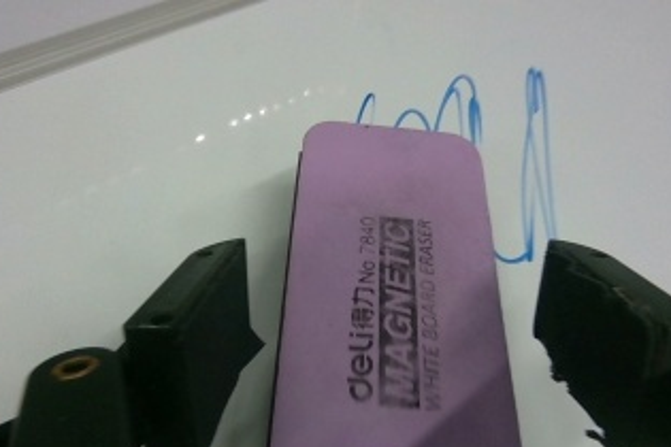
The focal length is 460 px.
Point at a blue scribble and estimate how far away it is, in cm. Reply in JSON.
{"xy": [535, 160], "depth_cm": 17.1}
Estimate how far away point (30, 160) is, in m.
0.146
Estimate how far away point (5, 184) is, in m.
0.140
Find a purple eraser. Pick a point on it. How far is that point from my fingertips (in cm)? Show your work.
Where the fingertips would meet: at (390, 286), depth ≈ 11.4 cm
Purple eraser: at (397, 439), depth ≈ 7.9 cm
Forward = object depth - fingertip depth = 7.9 - 11.4 = -3.5 cm
Right of the fingertips ≈ -0.2 cm
Down from the fingertips ≈ 2.4 cm
Straight-line distance = sqrt(forward^2 + right^2 + down^2) = sqrt((-3.5)^2 + (-0.2)^2 + 2.4^2) = 4.2 cm
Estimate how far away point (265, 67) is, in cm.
17.9
